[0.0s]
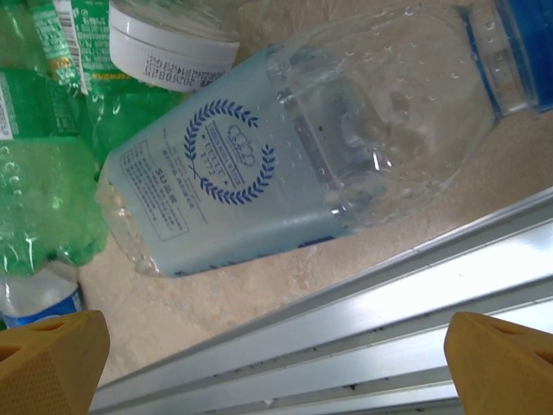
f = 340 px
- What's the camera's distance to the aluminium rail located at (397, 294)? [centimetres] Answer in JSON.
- {"result_cm": 14.1}
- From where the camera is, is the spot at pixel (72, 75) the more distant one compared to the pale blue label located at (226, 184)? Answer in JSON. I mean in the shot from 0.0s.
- {"result": true}
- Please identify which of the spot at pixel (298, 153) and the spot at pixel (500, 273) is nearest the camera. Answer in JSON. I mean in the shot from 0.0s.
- {"result": "spot at pixel (298, 153)"}
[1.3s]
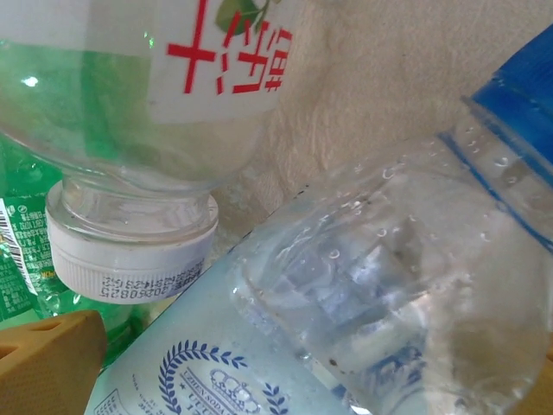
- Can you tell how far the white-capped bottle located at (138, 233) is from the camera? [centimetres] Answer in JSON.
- {"result_cm": 7.3}
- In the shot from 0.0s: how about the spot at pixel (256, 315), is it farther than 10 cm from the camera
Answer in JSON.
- {"result": true}
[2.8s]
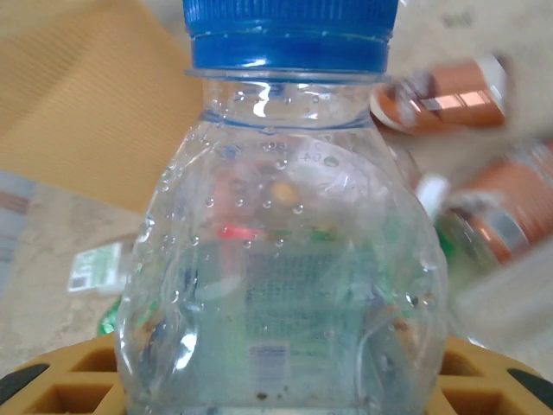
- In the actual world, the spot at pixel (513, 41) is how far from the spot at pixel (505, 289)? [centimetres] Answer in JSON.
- {"result_cm": 22.8}
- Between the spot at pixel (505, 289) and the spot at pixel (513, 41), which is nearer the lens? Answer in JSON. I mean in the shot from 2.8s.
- {"result": "spot at pixel (505, 289)"}
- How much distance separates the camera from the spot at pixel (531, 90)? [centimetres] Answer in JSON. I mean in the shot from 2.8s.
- {"result_cm": 28.9}
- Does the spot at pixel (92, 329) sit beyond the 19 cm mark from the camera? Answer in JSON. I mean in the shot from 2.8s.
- {"result": true}
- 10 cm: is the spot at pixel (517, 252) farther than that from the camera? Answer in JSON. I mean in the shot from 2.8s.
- {"result": true}
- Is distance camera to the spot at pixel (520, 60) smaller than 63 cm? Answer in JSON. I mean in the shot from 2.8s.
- {"result": true}
